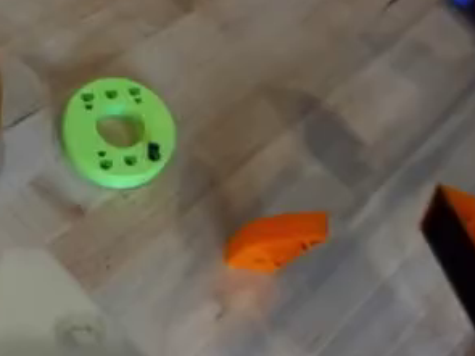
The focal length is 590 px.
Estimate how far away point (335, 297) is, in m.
0.472
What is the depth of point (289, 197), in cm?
50.4
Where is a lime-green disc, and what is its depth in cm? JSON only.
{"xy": [119, 165], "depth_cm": 45.8}
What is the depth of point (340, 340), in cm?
45.7
